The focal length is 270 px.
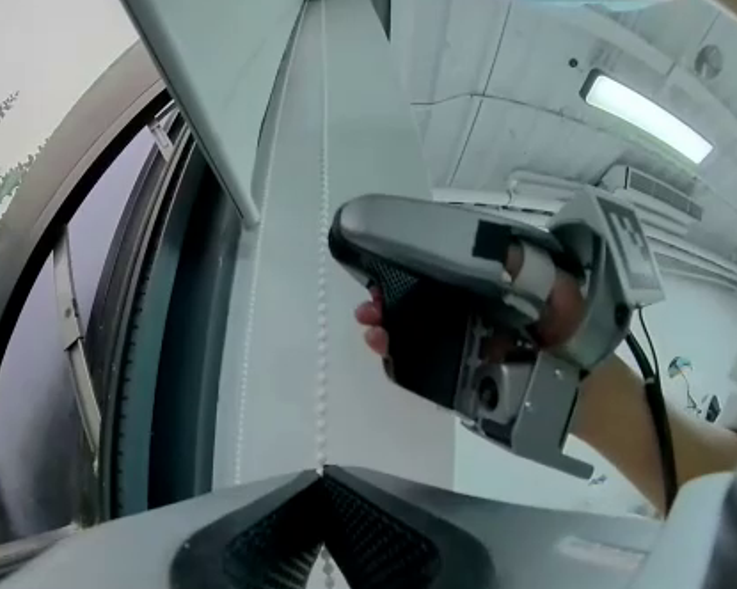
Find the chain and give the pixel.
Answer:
(324, 245)

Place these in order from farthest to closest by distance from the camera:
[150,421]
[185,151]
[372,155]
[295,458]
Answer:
[372,155] > [185,151] > [295,458] > [150,421]

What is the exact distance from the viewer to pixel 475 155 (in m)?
1.730

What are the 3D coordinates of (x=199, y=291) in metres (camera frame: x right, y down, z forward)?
(-0.160, -0.007, 0.226)

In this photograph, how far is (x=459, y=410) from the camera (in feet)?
0.493

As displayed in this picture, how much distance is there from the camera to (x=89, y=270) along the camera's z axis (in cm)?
22.9

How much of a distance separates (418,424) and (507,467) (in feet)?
5.850

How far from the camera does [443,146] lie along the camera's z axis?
5.529 feet

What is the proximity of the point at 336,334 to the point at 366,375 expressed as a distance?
0.048m

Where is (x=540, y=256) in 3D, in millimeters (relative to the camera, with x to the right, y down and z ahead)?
(80, -19, 120)

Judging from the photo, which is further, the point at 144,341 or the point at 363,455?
the point at 363,455

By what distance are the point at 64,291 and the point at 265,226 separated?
251 millimetres

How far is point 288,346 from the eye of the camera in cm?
24.3

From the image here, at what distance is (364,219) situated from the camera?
120mm

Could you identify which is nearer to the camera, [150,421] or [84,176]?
[150,421]

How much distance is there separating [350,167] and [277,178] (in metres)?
0.095

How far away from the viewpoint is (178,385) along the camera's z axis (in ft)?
0.622

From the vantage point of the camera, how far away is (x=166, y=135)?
278mm
